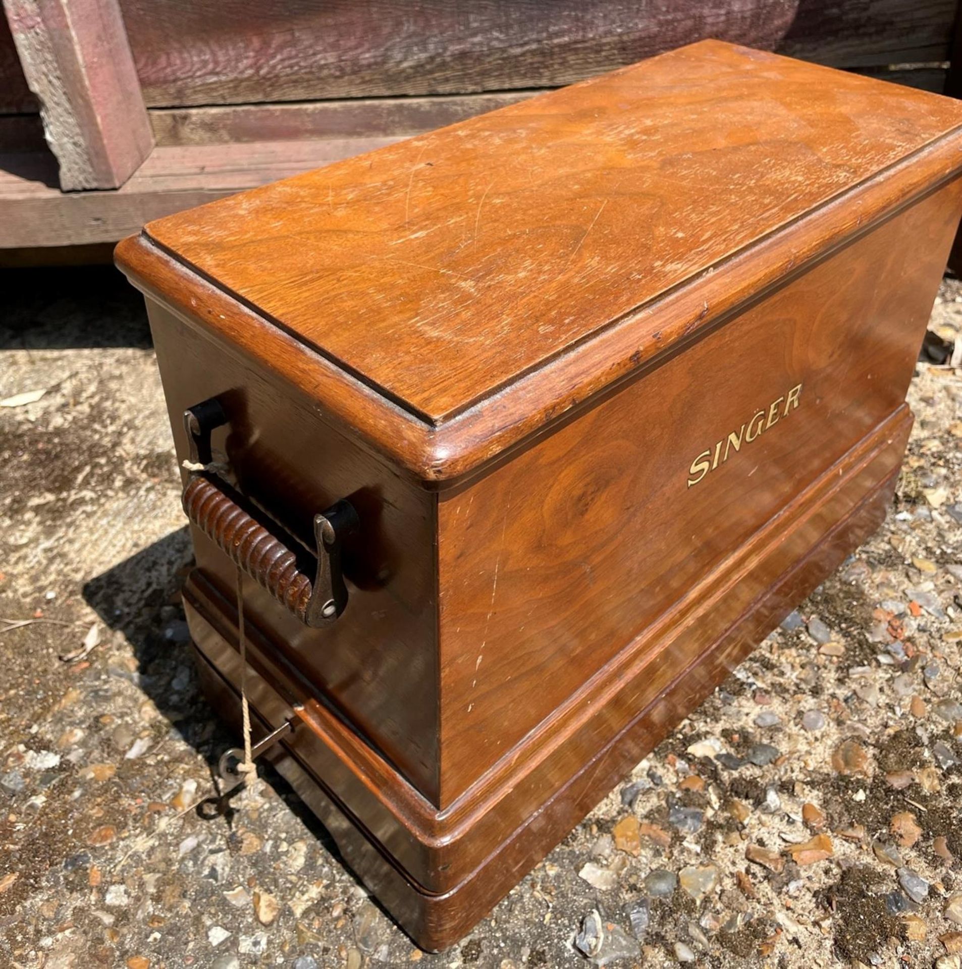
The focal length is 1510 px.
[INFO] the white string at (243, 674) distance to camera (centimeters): 89.2
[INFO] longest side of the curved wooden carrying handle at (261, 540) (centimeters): 13.0
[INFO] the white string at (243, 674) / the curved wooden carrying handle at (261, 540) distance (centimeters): 14.7
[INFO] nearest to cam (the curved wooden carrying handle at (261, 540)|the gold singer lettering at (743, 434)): curved wooden carrying handle
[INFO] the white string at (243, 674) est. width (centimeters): 0.2
